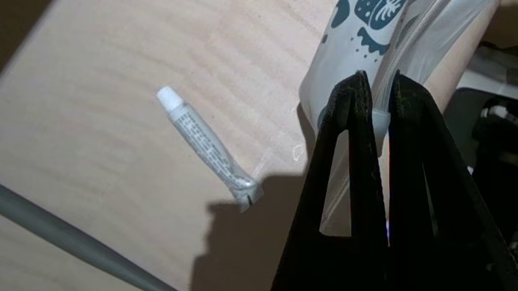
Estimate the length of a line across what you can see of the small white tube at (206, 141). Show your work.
Actual size ≈ 7.3 cm
Edges: (163, 87), (254, 202)
Size in the image = √((254 − 163)² + (202 − 87)²) = 147 px
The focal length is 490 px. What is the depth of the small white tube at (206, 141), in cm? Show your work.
Distance from the camera = focal length × actual size ÷ size in the image = 490 × 7.3 ÷ 147 = 24.3 cm
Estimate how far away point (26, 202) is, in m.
0.233
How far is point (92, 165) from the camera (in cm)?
24.0
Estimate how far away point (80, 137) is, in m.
0.241
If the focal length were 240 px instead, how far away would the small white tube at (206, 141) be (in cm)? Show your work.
Distance from the camera = focal length × actual size ÷ size in the image = 240 × 7.3 ÷ 147 = 11.9 cm
